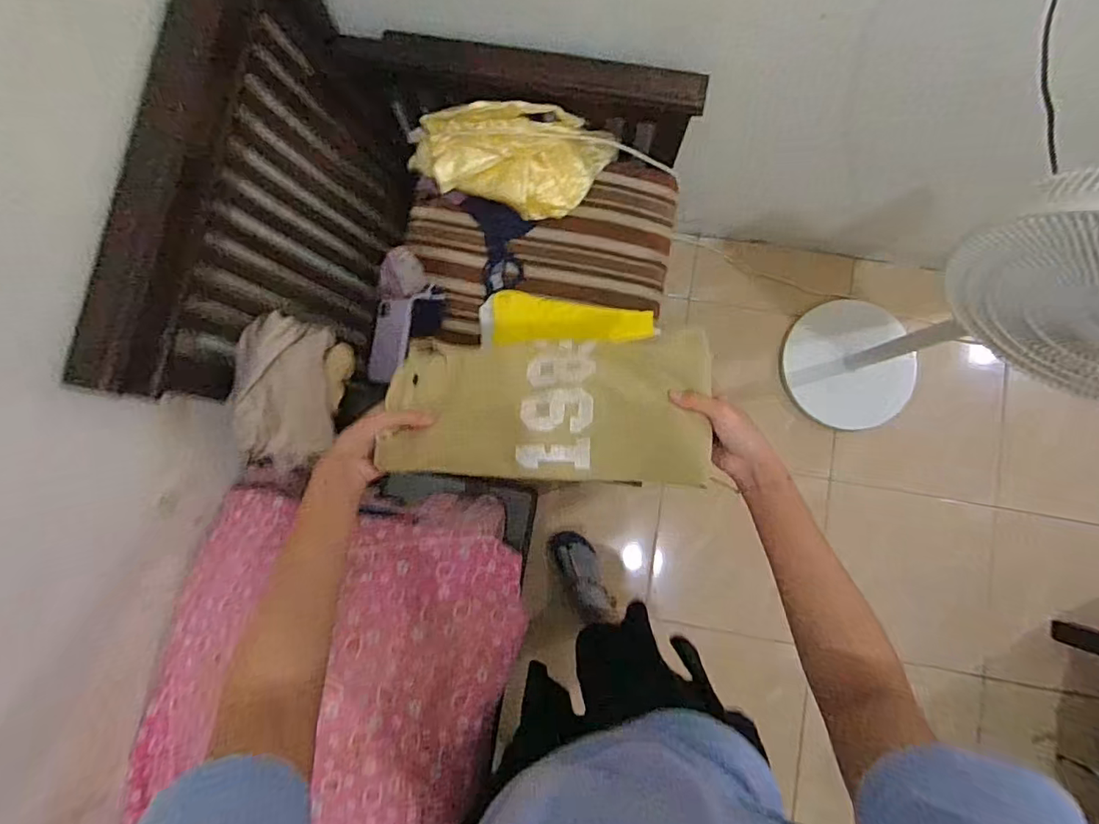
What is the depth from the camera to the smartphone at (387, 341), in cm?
98.3
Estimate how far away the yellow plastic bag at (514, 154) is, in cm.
95.3
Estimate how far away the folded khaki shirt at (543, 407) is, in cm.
57.1
